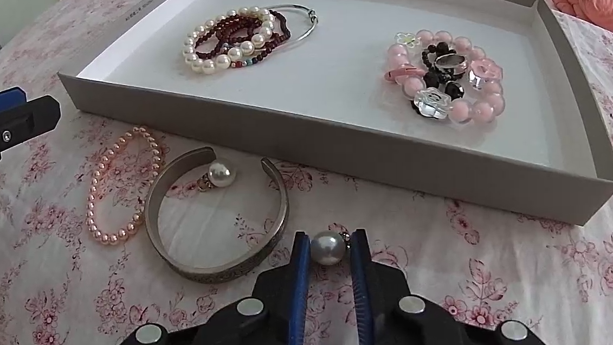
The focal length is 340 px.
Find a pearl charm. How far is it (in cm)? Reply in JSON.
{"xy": [329, 245], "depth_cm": 11.9}
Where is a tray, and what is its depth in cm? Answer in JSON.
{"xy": [320, 105], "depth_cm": 18.0}
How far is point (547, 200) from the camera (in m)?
0.12
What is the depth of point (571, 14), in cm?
86.5
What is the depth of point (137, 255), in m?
0.13
